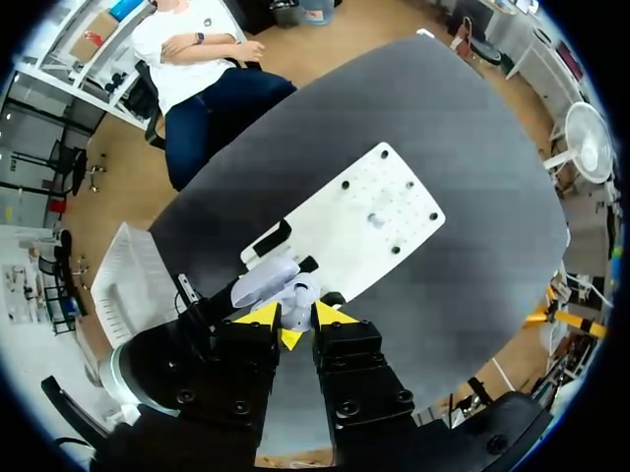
Determine the distance from the surface at (431, 171) to the surface at (305, 119). Answer: roughly 229 millimetres
How far from the camera would you say the surface at (431, 171) is? Answer: roughly 281 millimetres
the depth at the surface at (428, 245)? Answer: roughly 278 millimetres
Tell me the distance between the camera and the surface at (305, 119). Answer: roughly 325 millimetres
Of the two, the surface at (202, 67) and the surface at (440, 215), which is closest to the camera? Answer: the surface at (440, 215)
Which one is less deep in the scene, the surface at (134, 317) or the surface at (465, 161)? Answer: the surface at (134, 317)
